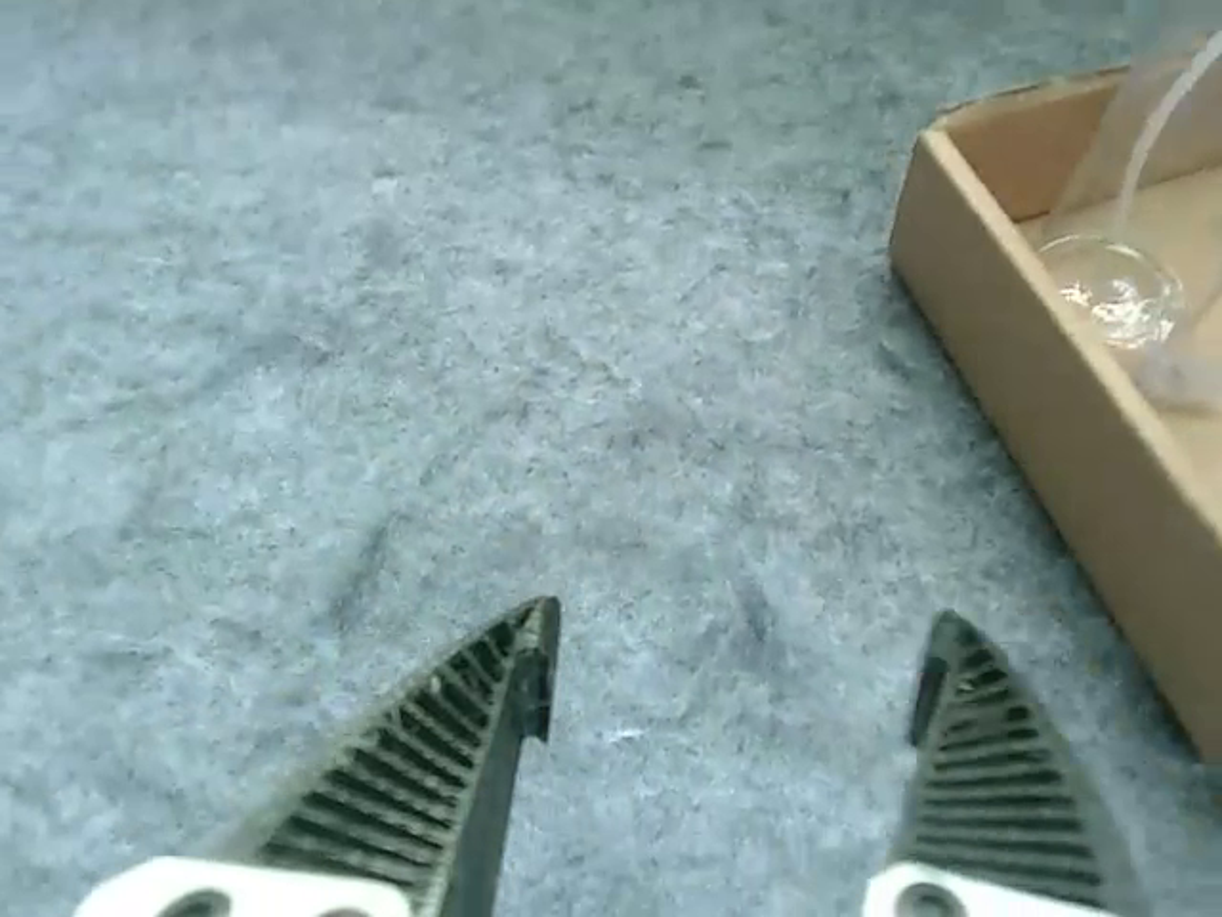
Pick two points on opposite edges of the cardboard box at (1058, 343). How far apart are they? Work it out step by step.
Real size ≈ 12.8 cm
Edge pixels: (988, 100), (1155, 680)
Apparent size = √((1155 - 988)² + (680 - 100)²) = 604 px
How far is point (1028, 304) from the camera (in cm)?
17.1
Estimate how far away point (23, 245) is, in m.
0.23
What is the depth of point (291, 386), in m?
0.21
